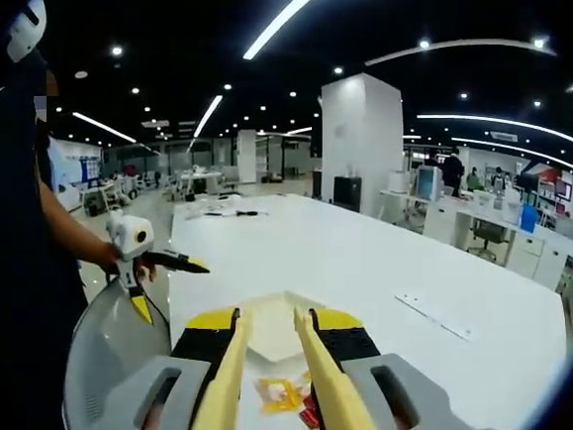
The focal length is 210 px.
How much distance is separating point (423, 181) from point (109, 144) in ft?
25.467

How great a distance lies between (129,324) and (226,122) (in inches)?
241.12

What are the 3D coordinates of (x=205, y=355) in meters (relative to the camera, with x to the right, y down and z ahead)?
(-0.030, 0.053, 0.061)

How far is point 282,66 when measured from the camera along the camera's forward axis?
281.0 centimetres

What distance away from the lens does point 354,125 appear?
2835mm

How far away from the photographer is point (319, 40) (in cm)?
201.0

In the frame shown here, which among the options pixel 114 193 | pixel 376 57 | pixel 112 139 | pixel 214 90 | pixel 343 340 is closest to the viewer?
pixel 343 340

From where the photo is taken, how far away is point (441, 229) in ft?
6.114

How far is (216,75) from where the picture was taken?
2.954 meters

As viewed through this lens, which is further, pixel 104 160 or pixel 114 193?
pixel 104 160

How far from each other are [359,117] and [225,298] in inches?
118.87

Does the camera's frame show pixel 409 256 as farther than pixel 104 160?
No

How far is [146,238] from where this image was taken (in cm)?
31.2

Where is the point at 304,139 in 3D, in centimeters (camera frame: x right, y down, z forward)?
(49.8, -206.2, 544.5)

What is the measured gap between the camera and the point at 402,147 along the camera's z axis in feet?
10.104

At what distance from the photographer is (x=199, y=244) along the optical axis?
2.831ft

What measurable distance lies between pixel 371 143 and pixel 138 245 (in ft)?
10.179

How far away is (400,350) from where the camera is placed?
32.6 centimetres

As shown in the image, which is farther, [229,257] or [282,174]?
[282,174]

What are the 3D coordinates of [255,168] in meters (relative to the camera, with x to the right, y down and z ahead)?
(-0.849, -1.287, 5.710)

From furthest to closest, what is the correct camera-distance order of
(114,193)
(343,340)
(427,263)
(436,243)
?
(114,193), (436,243), (427,263), (343,340)

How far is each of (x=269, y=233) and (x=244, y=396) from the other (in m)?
0.811

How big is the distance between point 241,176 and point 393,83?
439.6cm
